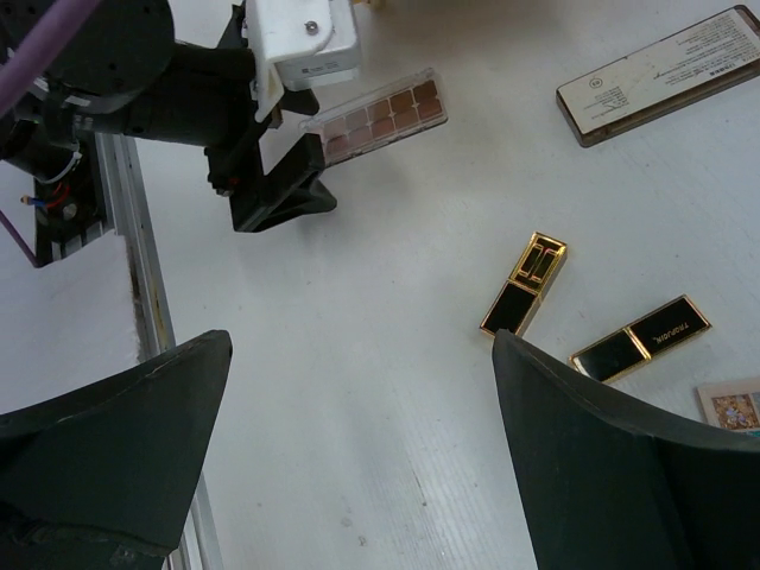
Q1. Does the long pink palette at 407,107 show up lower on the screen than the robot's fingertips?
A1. no

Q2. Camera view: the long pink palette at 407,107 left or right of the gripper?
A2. right

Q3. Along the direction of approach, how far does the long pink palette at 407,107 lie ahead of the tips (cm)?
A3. 28.7

